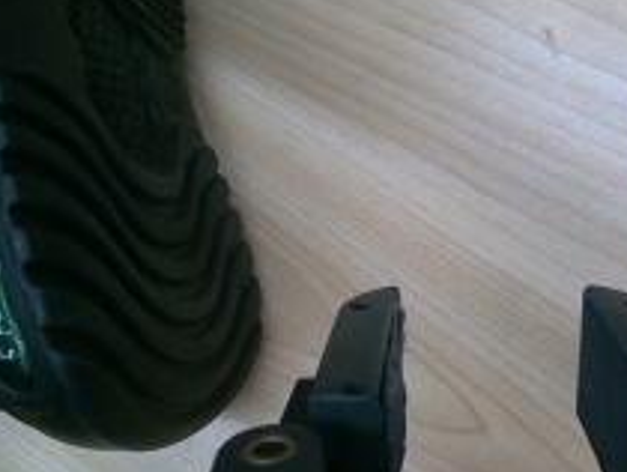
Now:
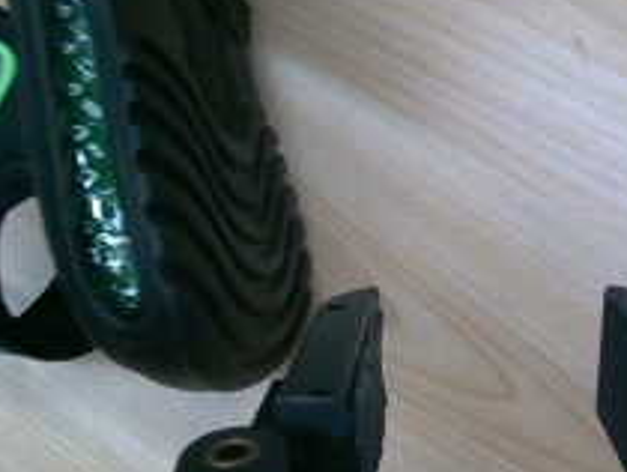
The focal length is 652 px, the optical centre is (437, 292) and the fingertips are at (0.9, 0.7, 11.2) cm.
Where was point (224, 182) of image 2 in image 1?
[135, 222]
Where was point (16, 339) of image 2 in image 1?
out of view
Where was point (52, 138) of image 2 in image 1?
out of view
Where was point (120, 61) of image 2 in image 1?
out of view
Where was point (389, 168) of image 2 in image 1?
[343, 184]
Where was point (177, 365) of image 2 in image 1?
[83, 431]
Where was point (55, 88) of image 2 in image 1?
out of view
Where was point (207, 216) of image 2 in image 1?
[109, 266]
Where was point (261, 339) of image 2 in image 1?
[188, 390]
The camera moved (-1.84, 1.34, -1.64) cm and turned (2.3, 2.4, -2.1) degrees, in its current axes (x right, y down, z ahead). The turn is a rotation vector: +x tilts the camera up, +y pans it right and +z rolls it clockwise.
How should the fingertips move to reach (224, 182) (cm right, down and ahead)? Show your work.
Same point in image 1: (135, 222)
Lens distortion: small
Without the rotation = (135, 222) rotated by (-2.3, -2.4, 2.1) degrees = (105, 236)
Disparity in x = 105 - 224 = -119 px
Pixels from centre = 105 - 437 = -332 px
Depth = (focal length * move right - pixels from centre * move ahead) / disparity = (652 * (-1.84) - (-332) * (-1.64)) / (-119) = (-1199.68 - 544.48) / (-119) = -1744.16 / (-119) = 14.7 cm
Right of the camera = (x - centre x) * depth / focal length = (224 - 437) * 14.7 / 652 = -4.8 cm
Down from the camera = (y - centre y) * depth / focal length = (182 - 292) * 14.7 / 652 = -2.5 cm
Offset = (right, down, depth) - fingertips = (-4.8, -2.5, 14.7) - (0.9, 0.7, 11.2) = (-5.7, -3.2, 3.5) cm
Is that point where the fingertips would close? no
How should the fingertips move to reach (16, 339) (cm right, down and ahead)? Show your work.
Same point in image 1: out of view, so can't triangulate
Estimated depth ~ 15.1 cm
Right of the camera ~ -9.9 cm
Down from the camera ~ 1.1 cm
Offset = (right, down, depth) - fingertips = (-9.9, 1.1, 15.1) - (0.9, 0.7, 11.2) = (-10.8, 0.4, 3.9) cm
Is that point where the fingertips would close? no
